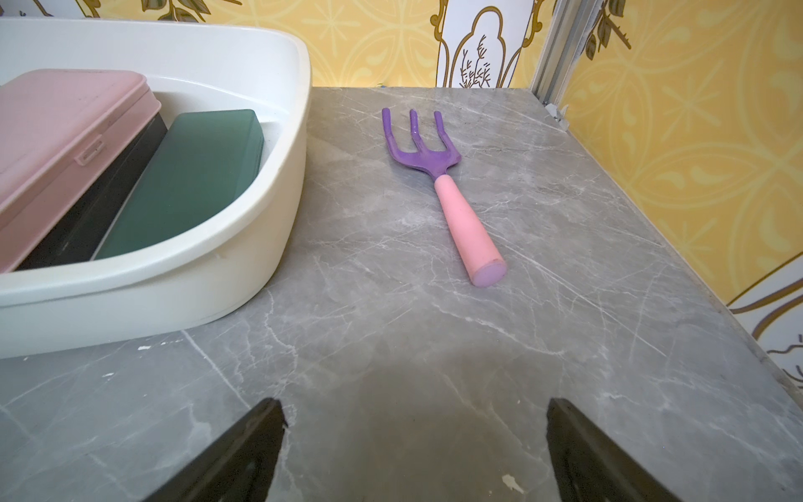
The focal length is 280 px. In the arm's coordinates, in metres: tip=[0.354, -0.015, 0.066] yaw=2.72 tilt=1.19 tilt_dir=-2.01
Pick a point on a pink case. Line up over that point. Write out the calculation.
Pink case: pixel (73, 116)
Spot straight below the gripper: (399, 450)
Gap right in the picture ≈ -0.236 m
Gap up in the picture ≈ 0.167 m
Picture right, in the arm's axes = (cos(yaw), sin(yaw)) = (cos(2.72), sin(2.72)) = (-0.912, 0.409)
Picture up, in the arm's axes = (-sin(yaw), cos(yaw)) = (-0.409, -0.912)
Move = gap right × picture right + gap up × picture up = -0.236 × (-0.912, 0.409) + 0.167 × (-0.409, -0.912) = (0.147, -0.249) m
Target = tip + move = (0.354, -0.015) + (0.147, -0.249) = (0.501, -0.264) m
Length of the move = √(0.147² + (-0.249)²) = 0.289 m
Lined up already (within 0.02 m)? 0.289 ≥ 0.02, so no
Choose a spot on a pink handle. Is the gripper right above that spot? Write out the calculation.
Pink handle: pixel (483, 262)
Spot straight below the gripper: (399, 450)
Gap right in the picture ≈ 0.052 m
Gap up in the picture ≈ 0.098 m
Picture right, in the arm's axes = (cos(yaw), sin(yaw)) = (cos(2.72), sin(2.72)) = (-0.912, 0.409)
Picture up, in the arm's axes = (-sin(yaw), cos(yaw)) = (-0.409, -0.912)
Move = gap right × picture right + gap up × picture up = 0.052 × (-0.912, 0.409) + 0.098 × (-0.409, -0.912) = (-0.088, -0.068) m
Target = tip + move = (0.354, -0.015) + (-0.088, -0.068) = (0.266, -0.083) m
Length of the move = √((-0.088)² + (-0.068)²) = 0.111 m
Lined up (within 0.02 m)? 0.111 ≥ 0.02, so no
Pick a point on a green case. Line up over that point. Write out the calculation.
Green case: pixel (202, 168)
Spot straight below the gripper: (399, 450)
Gap right in the picture ≈ -0.161 m
Gap up in the picture ≈ 0.163 m
Picture right, in the arm's axes = (cos(yaw), sin(yaw)) = (cos(2.72), sin(2.72)) = (-0.912, 0.409)
Picture up, in the arm's axes = (-sin(yaw), cos(yaw)) = (-0.409, -0.912)
Move = gap right × picture right + gap up × picture up = -0.161 × (-0.912, 0.409) + 0.163 × (-0.409, -0.912) = (0.080, -0.215) m
Target = tip + move = (0.354, -0.015) + (0.080, -0.215) = (0.434, -0.230) m
Length of the move = √(0.080² + (-0.215)²) = 0.229 m
Lined up already (within 0.02 m)? 0.229 ≥ 0.02, so no
